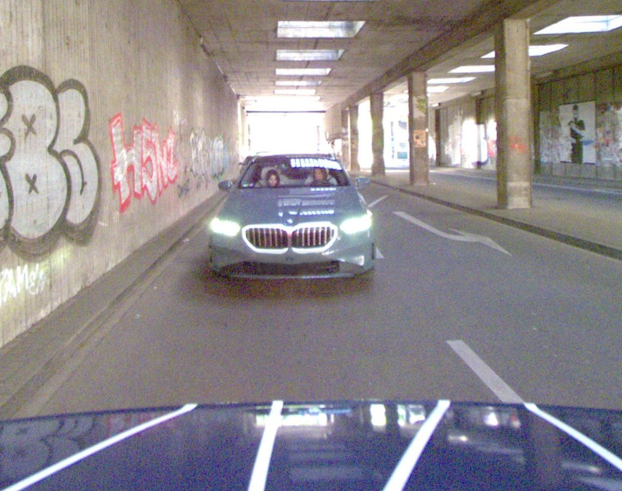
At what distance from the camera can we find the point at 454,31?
1281 cm

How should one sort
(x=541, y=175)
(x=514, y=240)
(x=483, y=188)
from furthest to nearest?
1. (x=541, y=175)
2. (x=483, y=188)
3. (x=514, y=240)

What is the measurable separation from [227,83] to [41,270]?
739 inches

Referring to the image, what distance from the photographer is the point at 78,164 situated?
201 inches

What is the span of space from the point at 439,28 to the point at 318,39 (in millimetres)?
3527

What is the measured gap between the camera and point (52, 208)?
4.55 metres

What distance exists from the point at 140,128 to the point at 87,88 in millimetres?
2147

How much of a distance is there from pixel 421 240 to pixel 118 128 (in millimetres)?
5429

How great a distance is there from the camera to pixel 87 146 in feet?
17.6

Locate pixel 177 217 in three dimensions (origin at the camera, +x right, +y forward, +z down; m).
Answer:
(-2.95, 10.55, -0.63)

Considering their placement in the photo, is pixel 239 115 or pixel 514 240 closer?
pixel 514 240

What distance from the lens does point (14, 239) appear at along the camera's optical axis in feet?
12.8

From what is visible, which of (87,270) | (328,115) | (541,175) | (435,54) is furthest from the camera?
(328,115)

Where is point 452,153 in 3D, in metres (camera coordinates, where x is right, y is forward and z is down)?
(10.46, 37.13, -7.05)

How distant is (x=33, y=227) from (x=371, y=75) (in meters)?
18.9

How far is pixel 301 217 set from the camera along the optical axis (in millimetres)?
5486

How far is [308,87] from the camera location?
991 inches

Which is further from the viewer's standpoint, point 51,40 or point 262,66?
point 262,66

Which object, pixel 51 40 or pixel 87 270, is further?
pixel 87 270

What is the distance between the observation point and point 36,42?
3.99 m

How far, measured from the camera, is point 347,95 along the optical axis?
97.1 feet

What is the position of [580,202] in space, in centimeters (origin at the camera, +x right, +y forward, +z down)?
(739, 1420, -128)

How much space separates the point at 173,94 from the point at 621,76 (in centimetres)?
1760
